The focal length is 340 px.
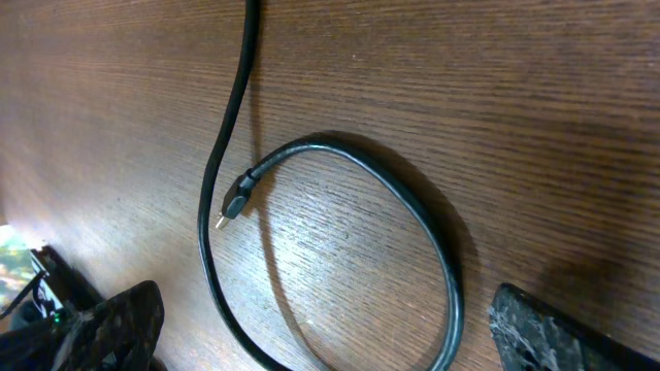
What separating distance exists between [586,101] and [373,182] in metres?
0.068

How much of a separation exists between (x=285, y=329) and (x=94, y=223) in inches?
11.03

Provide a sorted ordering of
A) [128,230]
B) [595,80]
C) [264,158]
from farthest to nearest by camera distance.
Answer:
[128,230] > [264,158] > [595,80]

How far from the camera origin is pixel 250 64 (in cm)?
15.5

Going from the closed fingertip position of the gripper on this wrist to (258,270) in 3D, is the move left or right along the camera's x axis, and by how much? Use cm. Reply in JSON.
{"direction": "left", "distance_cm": 3.7}

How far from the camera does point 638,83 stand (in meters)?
0.077

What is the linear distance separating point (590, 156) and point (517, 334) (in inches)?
1.93

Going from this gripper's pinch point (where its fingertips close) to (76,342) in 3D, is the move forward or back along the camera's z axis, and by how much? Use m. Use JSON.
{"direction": "back", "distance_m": 0.031}

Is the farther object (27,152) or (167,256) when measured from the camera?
(27,152)

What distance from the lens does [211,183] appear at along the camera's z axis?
0.166m

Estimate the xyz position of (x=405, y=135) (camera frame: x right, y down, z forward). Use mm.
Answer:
(27, -17, 116)

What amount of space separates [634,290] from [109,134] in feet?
1.087

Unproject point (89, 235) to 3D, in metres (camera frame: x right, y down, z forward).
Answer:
(-0.261, 0.056, 0.364)

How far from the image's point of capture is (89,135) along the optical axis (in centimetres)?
31.0

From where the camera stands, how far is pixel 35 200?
49.8cm

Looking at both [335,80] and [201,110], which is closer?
[335,80]

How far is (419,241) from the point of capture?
0.393 feet

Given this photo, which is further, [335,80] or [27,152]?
[27,152]

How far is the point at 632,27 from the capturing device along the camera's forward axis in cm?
7.7

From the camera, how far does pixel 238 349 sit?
211 mm

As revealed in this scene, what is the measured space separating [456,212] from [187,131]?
0.535ft

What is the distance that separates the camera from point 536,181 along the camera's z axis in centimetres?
9.4

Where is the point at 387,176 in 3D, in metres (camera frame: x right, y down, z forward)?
(0.021, -0.003, 0.117)

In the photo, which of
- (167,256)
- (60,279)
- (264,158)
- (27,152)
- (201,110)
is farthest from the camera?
(27,152)

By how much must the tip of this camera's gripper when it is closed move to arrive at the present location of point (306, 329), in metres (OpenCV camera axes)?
(-0.010, 0.038, 0.072)

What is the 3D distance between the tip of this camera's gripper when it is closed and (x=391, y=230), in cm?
4.3

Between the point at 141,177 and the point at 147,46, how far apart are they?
3.79 inches
